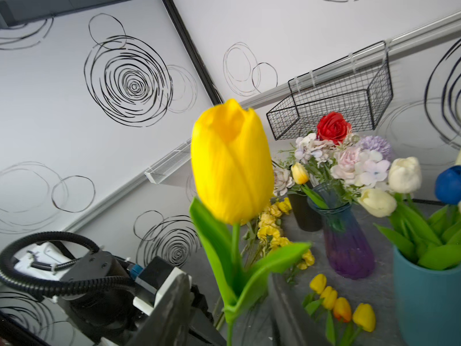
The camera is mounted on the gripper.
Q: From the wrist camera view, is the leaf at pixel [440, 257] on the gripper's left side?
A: No.
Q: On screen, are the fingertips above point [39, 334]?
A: Yes.
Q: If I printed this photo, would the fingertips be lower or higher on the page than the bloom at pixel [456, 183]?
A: The fingertips are lower in the photo.
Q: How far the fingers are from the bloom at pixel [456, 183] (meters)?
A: About 0.284 meters from the bloom at pixel [456, 183].
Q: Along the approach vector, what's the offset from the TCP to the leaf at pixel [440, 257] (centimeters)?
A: Estimated 10.6 centimeters.
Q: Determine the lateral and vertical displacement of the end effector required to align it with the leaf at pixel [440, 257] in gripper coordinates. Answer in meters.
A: Shift 0.256 meters right and 0.103 meters down.
